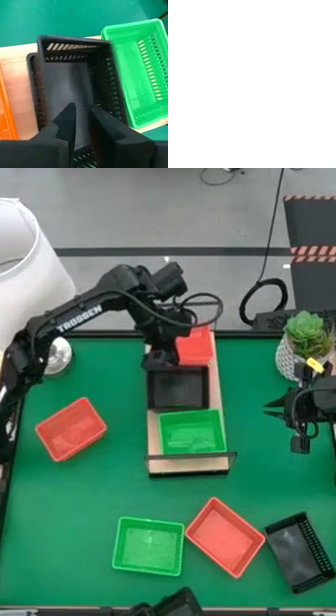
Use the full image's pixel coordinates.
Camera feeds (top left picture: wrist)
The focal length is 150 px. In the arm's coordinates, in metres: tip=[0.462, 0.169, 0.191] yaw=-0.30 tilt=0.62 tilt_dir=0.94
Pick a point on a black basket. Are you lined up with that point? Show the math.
Black basket: pixel (74, 88)
Spot straight below the gripper: (52, 118)
Offset right in the picture ≈ 0.029 m
Offset up in the picture ≈ 0.047 m
Picture right, in the arm's axes = (cos(yaw), sin(yaw)) = (cos(-0.30), sin(-0.30)) = (0.955, -0.296)
Picture up, in the arm's axes = (-sin(yaw), cos(yaw)) = (0.296, 0.955)
Move = offset right * picture right + offset up * picture up = 0.029 * (0.955, -0.296) + 0.047 * (0.296, 0.955) = (0.042, 0.036) m
Target = tip + move = (0.462, 0.169) + (0.042, 0.036) = (0.504, 0.205) m
Distance to move = sqrt(0.042^2 + 0.036^2) = 0.055 m
Lined up (within 0.02 m)? 0.055 >= 0.02, so no
